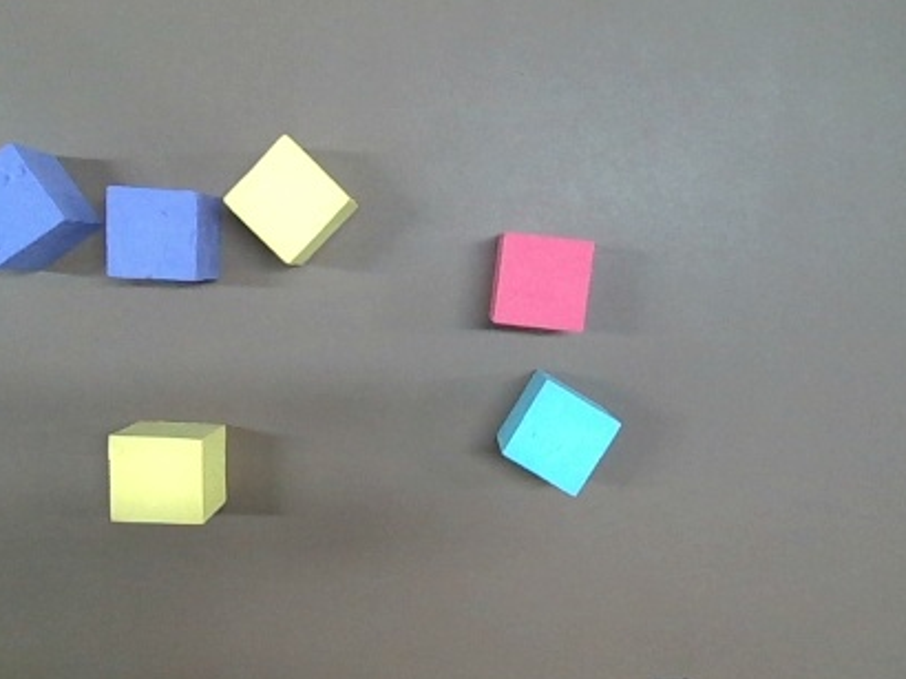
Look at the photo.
Along the camera's axes, how far is it from the light blue block near <553, 432> to the yellow block near <288, 200> in each of left/right, up/down and forward/back?
Answer:
6.7 inches to the left, 5.8 inches up, 0.9 inches back.
Is the yellow block near <288, 200> broader than 2 inches?
Answer:
Yes.
